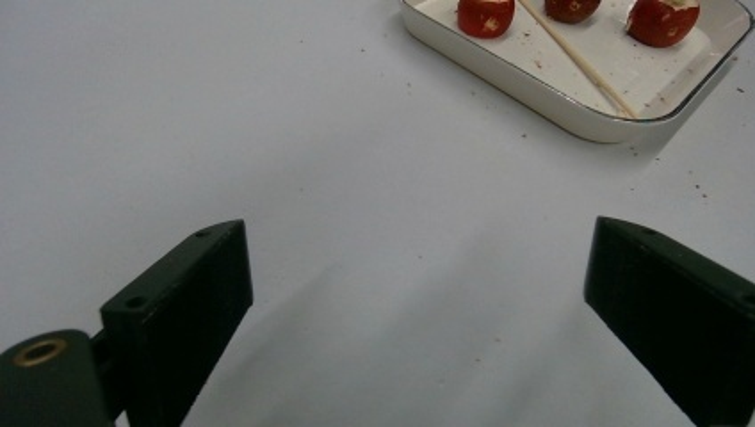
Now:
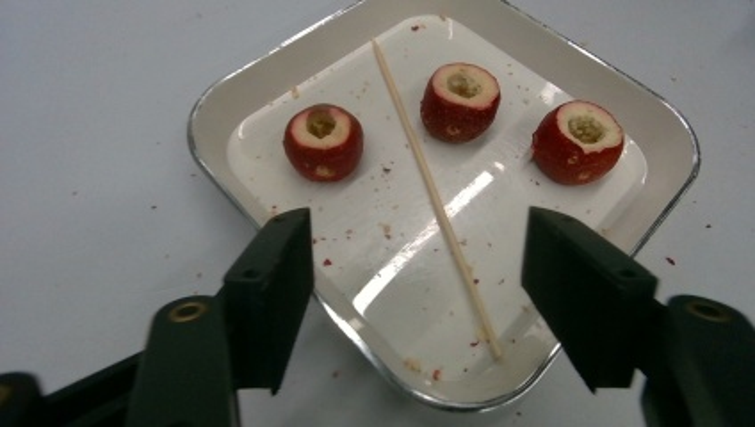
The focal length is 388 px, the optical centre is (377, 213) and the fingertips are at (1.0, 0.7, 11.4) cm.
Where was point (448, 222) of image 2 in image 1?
[579, 61]
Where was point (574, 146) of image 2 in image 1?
[666, 7]
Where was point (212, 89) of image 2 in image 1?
out of view
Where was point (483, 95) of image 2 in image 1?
out of view
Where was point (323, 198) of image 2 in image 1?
[487, 47]
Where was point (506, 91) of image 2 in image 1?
out of view
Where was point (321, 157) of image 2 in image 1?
[494, 9]
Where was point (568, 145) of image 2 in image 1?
[662, 6]
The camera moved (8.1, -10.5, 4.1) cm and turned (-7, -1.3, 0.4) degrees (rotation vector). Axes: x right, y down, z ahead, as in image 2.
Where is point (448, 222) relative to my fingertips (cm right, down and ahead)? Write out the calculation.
Same point in image 1: (579, 61)
Lens distortion: small
With the camera's turn undone = (579, 61) rotated by (7, 1.3, -0.4) degrees = (601, -1)
Shift in y = -1 - 222 = -223 px
Pixels from centre = -1 - 213 = -214 px
Depth = (focal length × move down - pixels from centre × move ahead) / shift = (388 × (-10.5) - (-214) × 4.1) / (-223) = (-4074 - (-877.4)) / (-223) = -3196.6 / (-223) = 14.3 cm
Right of the camera = (x - centre x) × depth / focal length = (448 - 377) × 14.3 / 388 = 2.6 cm
Down from the camera = (y - centre y) × depth / focal length = (222 - 213) × 14.3 / 388 = 0.3 cm
Offset = (right, down, depth) - fingertips = (2.6, 0.3, 14.3) - (1.0, 0.7, 11.4) = (1.6, -0.4, 2.9) cm
Would closing now pinch that exact spot? no
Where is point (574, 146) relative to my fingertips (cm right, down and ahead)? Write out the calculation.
Same point in image 1: (666, 7)
Lens distortion: small
With the camera's turn undone = (666, 7) rotated by (7, 1.3, -0.4) degrees = (702, -65)
Shift in y = -65 - 146 = -211 px
Pixels from centre = -65 - 213 = -278 px
Depth = (focal length × move down - pixels from centre × move ahead) / shift = (388 × (-10.5) - (-278) × 4.1) / (-211) = (-4074 - (-1139.8)) / (-211) = -2934.2 / (-211) = 13.9 cm
Right of the camera = (x - centre x) × depth / focal length = (574 - 377) × 13.9 / 388 = 7.1 cm
Down from the camera = (y - centre y) × depth / focal length = (146 - 213) × 13.9 / 388 = -2.4 cm
Offset = (right, down, depth) - fingertips = (7.1, -2.4, 13.9) - (1.0, 0.7, 11.4) = (6.1, -3.1, 2.5) cm
Would closing now pinch that exact spot? no
